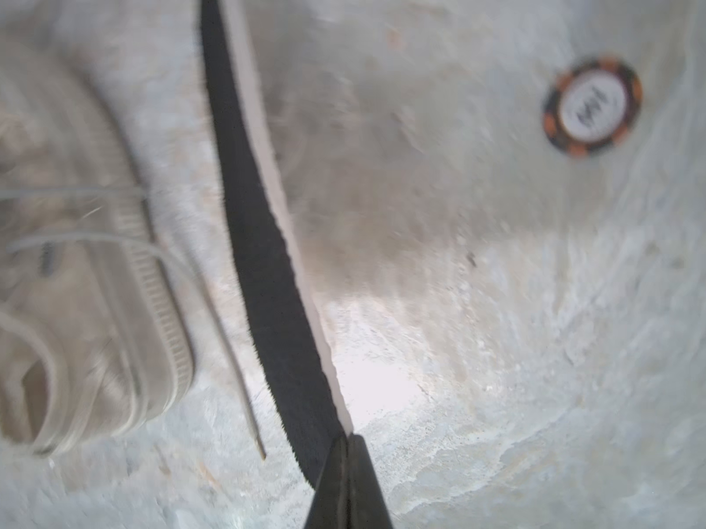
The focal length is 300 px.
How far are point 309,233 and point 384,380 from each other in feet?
0.335

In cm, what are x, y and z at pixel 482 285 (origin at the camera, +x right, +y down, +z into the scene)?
(7.4, 1.2, 17.4)

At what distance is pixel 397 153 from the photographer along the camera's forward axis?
6.89 inches

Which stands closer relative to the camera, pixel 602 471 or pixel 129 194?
pixel 602 471

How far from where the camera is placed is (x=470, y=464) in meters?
0.188

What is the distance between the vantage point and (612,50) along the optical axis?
15.0 centimetres

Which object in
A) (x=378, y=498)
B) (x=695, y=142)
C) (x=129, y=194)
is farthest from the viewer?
(x=129, y=194)

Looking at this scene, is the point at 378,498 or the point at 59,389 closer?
the point at 378,498

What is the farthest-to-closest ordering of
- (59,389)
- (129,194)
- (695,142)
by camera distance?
(129,194)
(59,389)
(695,142)

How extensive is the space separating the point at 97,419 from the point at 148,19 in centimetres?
24.3

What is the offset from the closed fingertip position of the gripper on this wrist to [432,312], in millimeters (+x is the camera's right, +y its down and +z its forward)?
(50, -28, 89)

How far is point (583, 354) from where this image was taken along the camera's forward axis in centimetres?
16.7

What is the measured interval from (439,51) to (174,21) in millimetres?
166

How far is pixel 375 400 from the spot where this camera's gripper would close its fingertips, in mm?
109

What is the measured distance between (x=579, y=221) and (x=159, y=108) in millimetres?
266

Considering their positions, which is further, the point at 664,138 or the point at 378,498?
the point at 664,138

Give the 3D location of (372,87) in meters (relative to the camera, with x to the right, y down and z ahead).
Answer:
(0.011, -0.093, 0.174)

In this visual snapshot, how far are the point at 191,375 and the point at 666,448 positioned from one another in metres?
0.303

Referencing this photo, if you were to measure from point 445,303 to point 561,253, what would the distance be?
2.56 inches

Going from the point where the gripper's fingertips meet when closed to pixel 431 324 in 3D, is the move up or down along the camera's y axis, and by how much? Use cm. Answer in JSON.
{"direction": "up", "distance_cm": 2.0}

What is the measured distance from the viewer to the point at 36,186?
0.171 meters

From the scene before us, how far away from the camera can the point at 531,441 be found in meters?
0.179

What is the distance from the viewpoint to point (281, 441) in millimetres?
216

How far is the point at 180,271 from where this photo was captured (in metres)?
0.218

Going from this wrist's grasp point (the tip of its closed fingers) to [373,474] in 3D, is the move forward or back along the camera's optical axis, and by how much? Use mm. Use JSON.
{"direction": "back", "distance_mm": 18}

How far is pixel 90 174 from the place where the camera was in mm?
186

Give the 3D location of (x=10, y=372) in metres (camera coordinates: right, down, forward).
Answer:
(-0.213, 0.062, 0.175)
